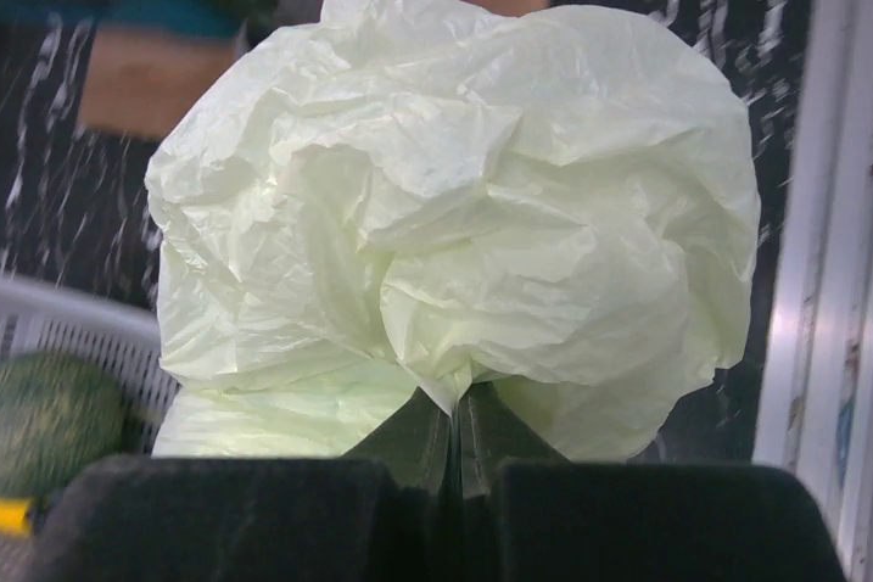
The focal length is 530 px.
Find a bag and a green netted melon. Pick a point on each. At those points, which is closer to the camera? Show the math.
Bag: at (453, 183), depth ≈ 9.6 cm
Green netted melon: at (34, 410), depth ≈ 38.0 cm
Comparison: 9.6 < 38.0
Answer: bag
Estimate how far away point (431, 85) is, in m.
0.11
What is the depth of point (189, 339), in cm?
13.2
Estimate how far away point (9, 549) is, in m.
0.45
